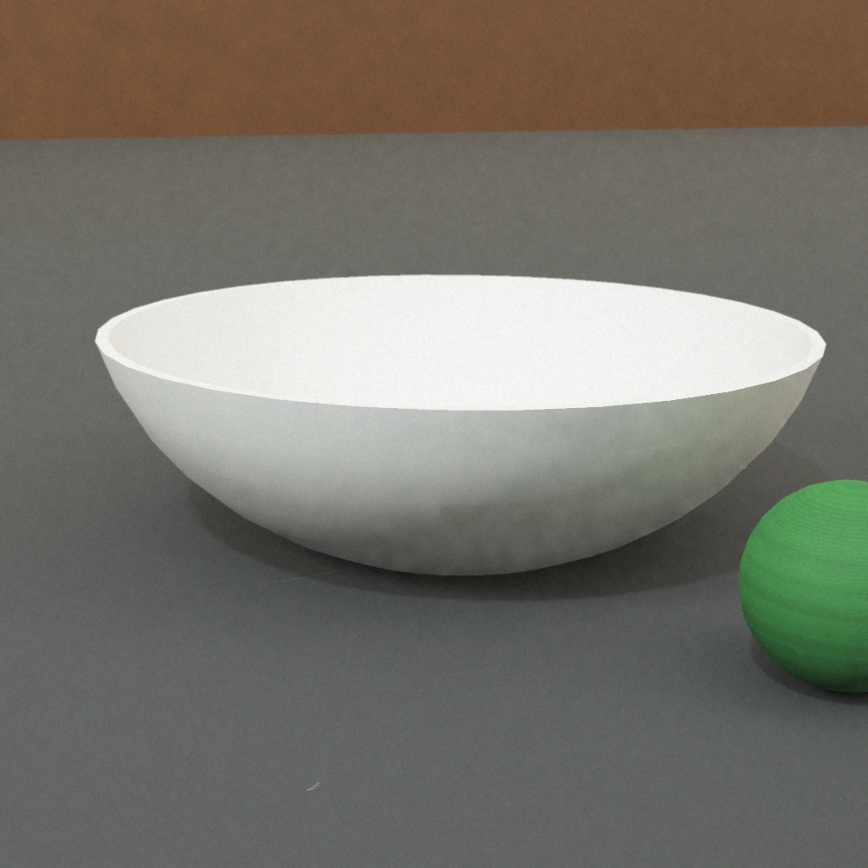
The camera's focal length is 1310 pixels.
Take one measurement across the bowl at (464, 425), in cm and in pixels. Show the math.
Real size ≈ 14.7 cm
Edges: (141, 425), (783, 425)
Size in pixels = 783 - 141 = 642 px
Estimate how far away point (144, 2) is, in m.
2.69
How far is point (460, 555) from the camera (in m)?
0.29
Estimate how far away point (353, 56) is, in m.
2.98
